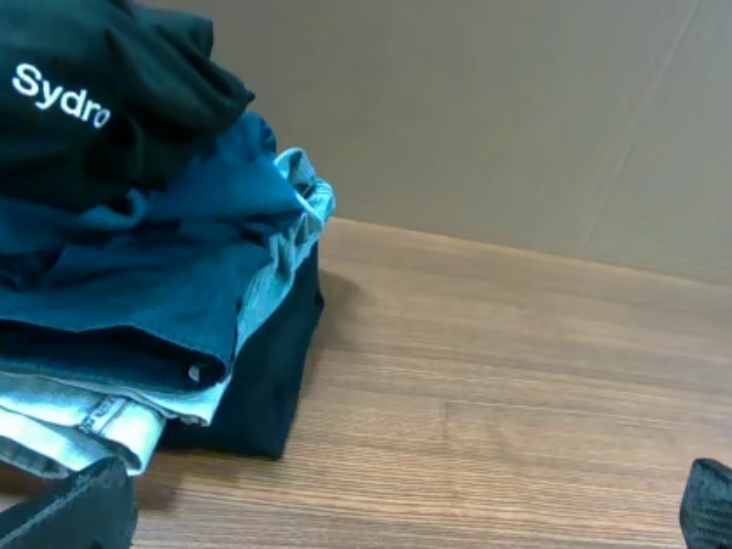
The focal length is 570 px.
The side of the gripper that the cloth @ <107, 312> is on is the left.
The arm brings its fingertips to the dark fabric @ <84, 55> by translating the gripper 5.3 in left, 2.2 in up and 7.1 in forward.
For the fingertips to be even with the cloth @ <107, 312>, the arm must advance 6.0 in.
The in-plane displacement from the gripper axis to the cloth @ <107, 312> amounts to 5.4 in left and 2.0 in down.
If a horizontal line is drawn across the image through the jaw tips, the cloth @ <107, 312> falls above it.
